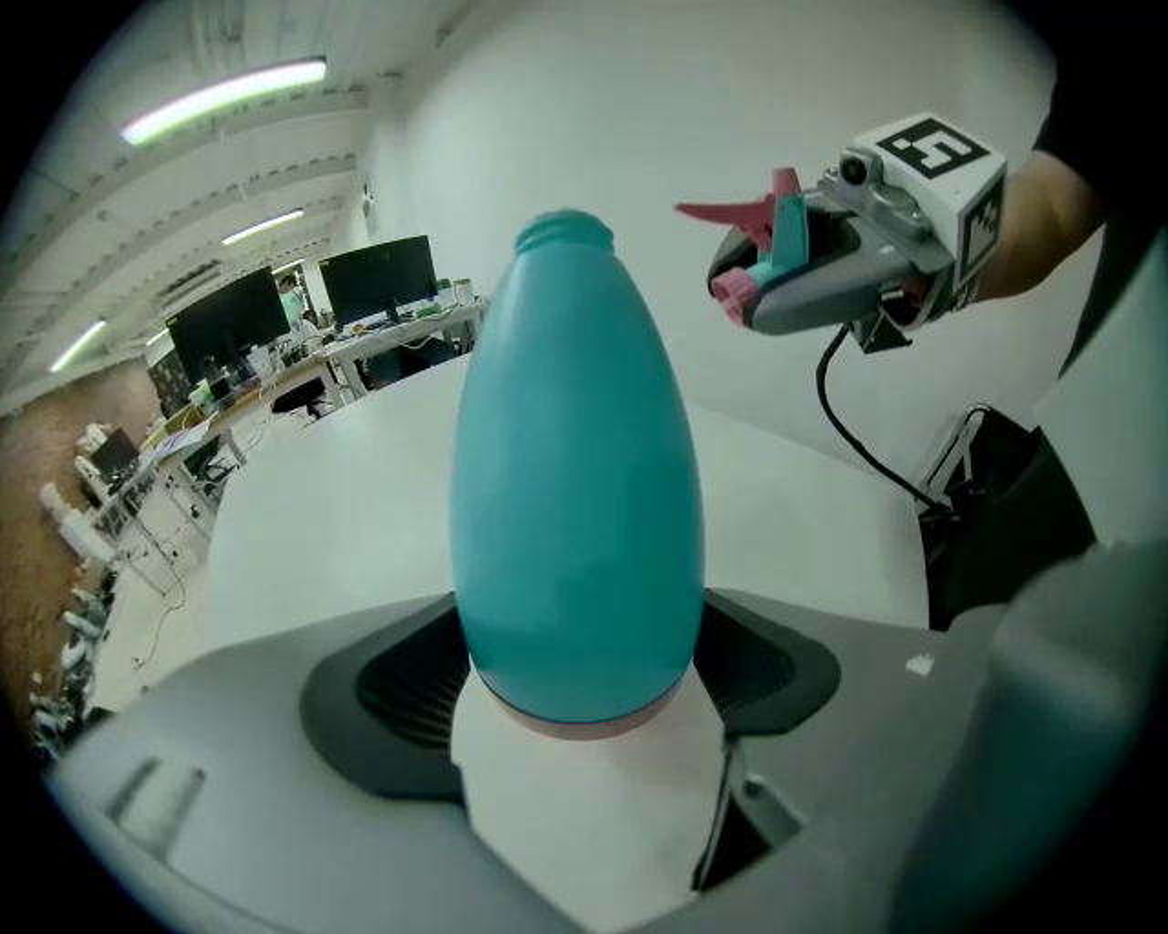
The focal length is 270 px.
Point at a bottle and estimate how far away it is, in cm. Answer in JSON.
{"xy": [577, 555], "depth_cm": 5.2}
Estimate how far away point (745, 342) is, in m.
0.82
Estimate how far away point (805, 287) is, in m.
0.10
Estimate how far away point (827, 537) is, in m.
0.18
